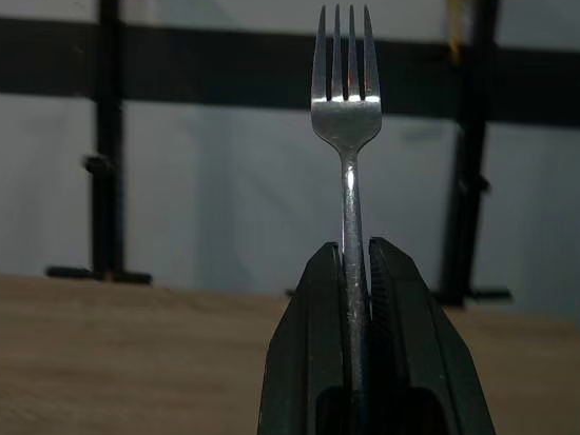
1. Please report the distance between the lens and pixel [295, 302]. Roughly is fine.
Approximately 8 centimetres.
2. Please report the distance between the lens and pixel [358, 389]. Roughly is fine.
Approximately 8 centimetres.
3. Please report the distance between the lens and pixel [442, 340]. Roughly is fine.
Approximately 8 centimetres.
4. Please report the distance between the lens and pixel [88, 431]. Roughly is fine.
Approximately 38 centimetres.
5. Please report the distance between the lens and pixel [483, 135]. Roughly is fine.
Approximately 86 centimetres.
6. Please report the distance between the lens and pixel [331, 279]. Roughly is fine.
Approximately 9 centimetres.
